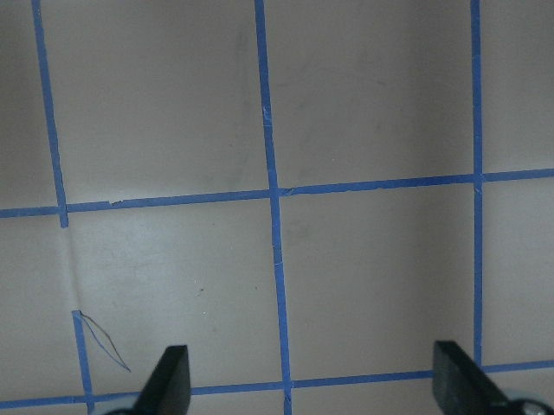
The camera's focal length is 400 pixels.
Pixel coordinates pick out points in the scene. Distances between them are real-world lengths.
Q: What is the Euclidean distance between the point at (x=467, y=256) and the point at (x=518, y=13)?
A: 27.8 cm
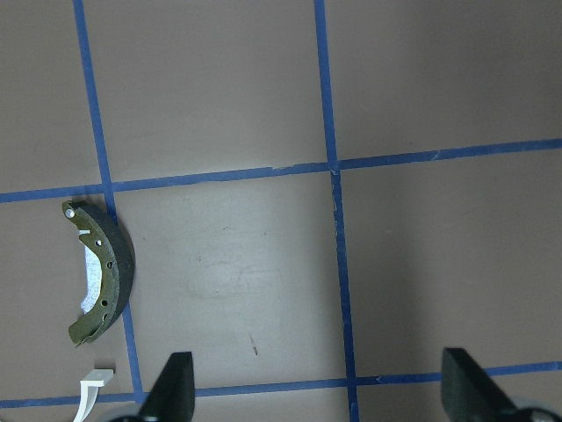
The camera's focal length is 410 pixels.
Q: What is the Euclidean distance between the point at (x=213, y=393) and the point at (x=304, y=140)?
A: 29.7 cm
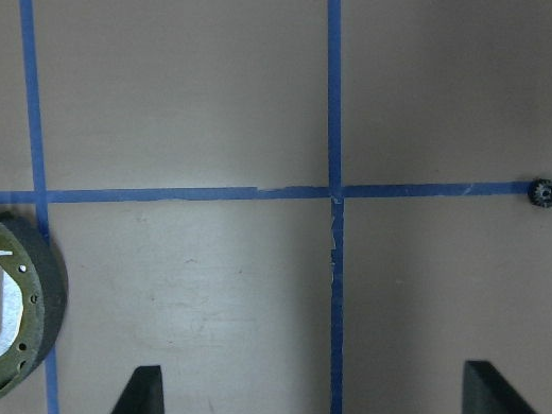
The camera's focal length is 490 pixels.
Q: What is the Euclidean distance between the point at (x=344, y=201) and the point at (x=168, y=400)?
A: 22.4 cm
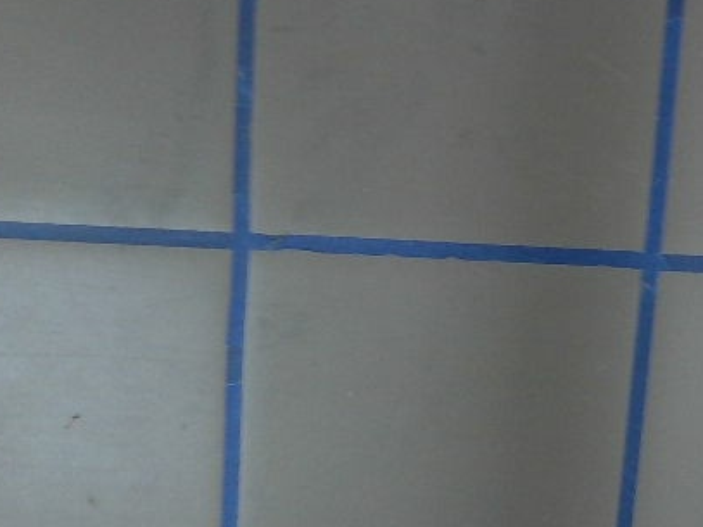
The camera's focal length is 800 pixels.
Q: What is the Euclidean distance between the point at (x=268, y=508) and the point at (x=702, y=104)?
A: 34.5 cm
